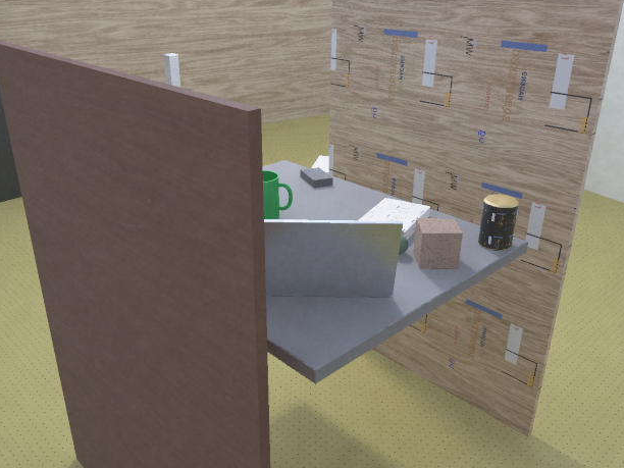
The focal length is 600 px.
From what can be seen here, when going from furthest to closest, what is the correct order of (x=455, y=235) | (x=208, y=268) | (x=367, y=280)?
1. (x=455, y=235)
2. (x=367, y=280)
3. (x=208, y=268)

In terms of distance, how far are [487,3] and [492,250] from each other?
645 millimetres

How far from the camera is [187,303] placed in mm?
945

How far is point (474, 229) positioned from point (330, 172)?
2.514 ft

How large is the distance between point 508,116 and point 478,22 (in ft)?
0.831

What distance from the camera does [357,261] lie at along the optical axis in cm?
110.8

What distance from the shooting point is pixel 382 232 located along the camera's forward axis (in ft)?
3.474

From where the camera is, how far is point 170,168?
85.9 cm

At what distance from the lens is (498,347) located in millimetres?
1835

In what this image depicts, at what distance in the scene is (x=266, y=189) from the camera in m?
1.462

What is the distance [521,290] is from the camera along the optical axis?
1719mm

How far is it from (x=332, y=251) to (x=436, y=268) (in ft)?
0.984

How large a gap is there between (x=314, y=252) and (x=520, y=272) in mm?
844

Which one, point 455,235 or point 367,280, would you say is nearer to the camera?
point 367,280

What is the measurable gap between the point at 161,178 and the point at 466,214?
1.115 metres

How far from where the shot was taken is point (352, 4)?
184.8cm

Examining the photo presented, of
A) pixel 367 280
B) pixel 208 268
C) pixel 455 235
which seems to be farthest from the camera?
pixel 455 235

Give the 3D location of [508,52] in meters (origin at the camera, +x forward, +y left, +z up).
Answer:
(1.544, -0.495, 0.458)

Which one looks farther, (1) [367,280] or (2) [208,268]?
(1) [367,280]

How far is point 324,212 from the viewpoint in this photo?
61.30 inches

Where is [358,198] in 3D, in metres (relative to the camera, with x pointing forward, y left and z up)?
(1.649, -0.126, 0.097)

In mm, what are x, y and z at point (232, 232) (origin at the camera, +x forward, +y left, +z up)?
(791, 104, 1)
